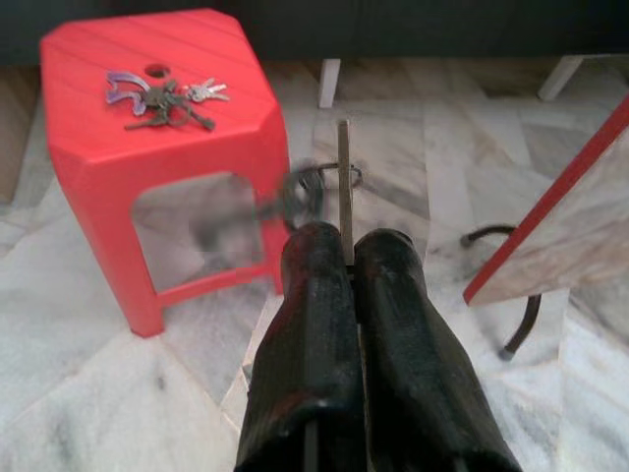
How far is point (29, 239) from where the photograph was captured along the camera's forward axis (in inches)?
34.20

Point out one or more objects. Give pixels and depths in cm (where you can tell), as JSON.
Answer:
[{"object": "thin metal strip", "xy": [344, 167], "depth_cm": 11.4}, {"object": "blurred ring", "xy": [314, 190]}]

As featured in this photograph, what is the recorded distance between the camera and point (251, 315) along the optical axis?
2.688ft

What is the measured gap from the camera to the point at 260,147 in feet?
1.648

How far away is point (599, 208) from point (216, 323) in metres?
0.661

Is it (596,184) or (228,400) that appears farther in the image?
(228,400)

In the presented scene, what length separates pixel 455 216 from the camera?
100.5 centimetres

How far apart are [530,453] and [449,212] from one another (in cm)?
53.9

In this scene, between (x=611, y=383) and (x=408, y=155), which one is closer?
(x=611, y=383)

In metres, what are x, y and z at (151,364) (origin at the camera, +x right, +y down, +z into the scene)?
(-0.313, 0.239, 0.751)

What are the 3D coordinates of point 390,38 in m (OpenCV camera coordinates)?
(0.163, -0.449, 0.903)

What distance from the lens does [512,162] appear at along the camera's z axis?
3.690 feet

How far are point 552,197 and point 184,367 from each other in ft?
2.185

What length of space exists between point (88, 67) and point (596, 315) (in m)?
1.079

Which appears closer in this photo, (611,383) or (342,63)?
(611,383)

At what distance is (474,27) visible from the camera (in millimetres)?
909

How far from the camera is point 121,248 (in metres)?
0.551

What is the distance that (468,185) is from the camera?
1.064 metres
